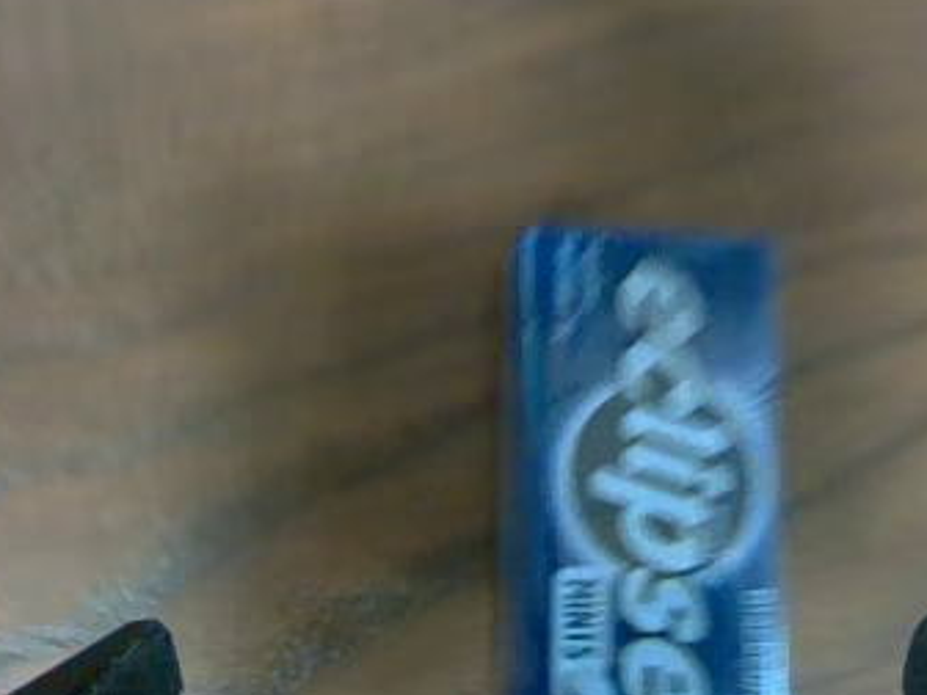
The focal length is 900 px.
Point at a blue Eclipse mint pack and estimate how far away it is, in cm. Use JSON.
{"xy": [644, 619], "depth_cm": 12.2}
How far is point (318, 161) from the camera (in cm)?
15.2
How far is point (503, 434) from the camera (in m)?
0.15
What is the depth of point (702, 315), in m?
0.13
